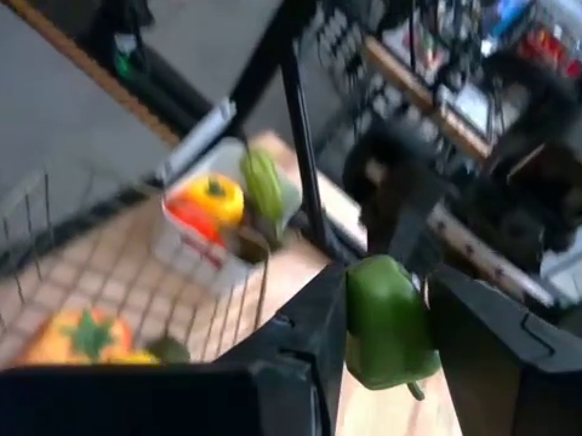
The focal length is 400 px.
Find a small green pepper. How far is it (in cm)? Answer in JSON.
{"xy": [391, 356], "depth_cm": 10.1}
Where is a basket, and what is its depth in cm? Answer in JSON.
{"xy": [62, 256], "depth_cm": 41.4}
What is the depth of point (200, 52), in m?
2.160
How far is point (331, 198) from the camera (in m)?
0.798
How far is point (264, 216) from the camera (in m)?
0.580
